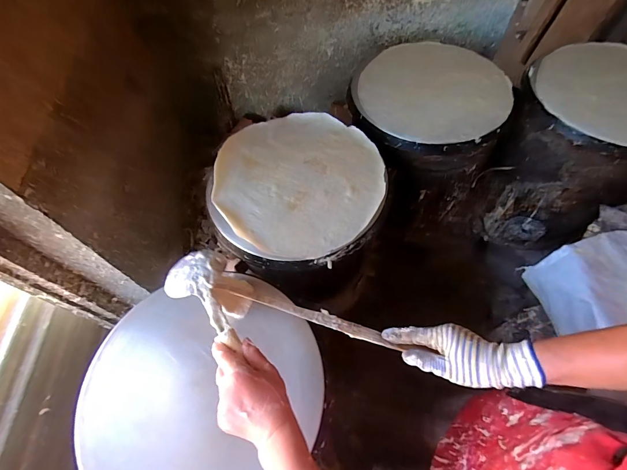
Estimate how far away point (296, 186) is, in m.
0.682
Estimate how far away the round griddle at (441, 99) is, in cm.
83.0
